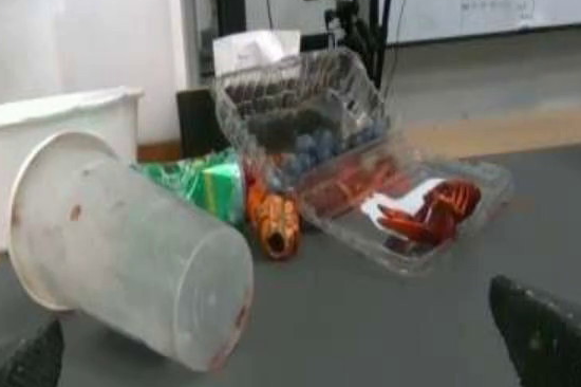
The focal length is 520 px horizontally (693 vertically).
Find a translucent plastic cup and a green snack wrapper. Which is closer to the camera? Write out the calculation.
Translucent plastic cup: at (105, 243), depth ≈ 26.6 cm
Green snack wrapper: at (207, 182), depth ≈ 41.3 cm
Depths: 26.6 < 41.3
Closer to the camera: translucent plastic cup
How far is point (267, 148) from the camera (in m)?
0.444
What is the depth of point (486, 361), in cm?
24.8
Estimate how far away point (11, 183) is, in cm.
43.7
